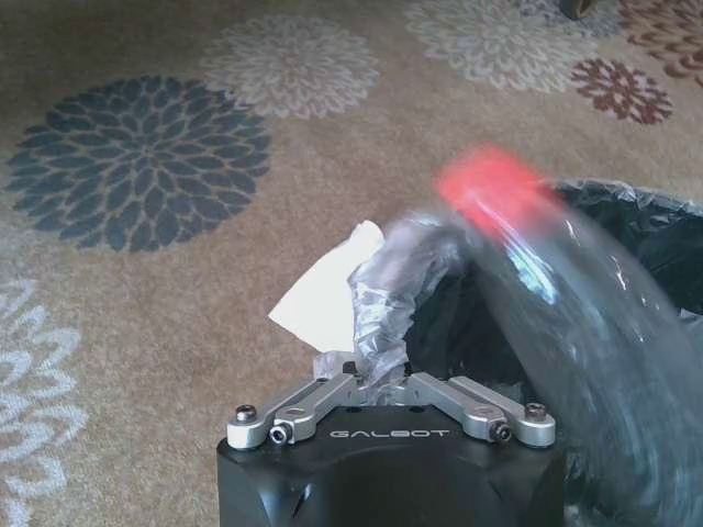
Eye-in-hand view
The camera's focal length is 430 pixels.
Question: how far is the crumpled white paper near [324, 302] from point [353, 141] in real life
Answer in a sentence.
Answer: The 3D distance between point [353, 141] and the crumpled white paper near [324, 302] comes to 318 millimeters.

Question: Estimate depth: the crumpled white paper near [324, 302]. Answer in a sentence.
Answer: The picture puts the crumpled white paper near [324, 302] at a depth of 552 millimeters.

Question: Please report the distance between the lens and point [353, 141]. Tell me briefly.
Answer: The picture puts point [353, 141] at a depth of 732 millimeters.

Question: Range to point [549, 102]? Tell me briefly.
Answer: Point [549, 102] sits 853 millimeters from the camera.

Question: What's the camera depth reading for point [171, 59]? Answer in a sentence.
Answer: In this image, the depth of point [171, 59] is roughly 794 millimeters.

